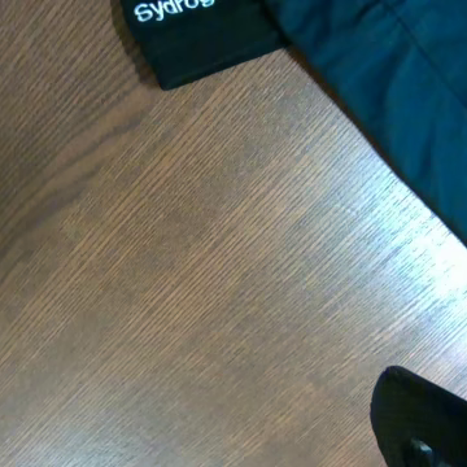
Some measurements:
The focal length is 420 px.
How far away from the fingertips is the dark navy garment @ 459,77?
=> Roughly 0.218 m
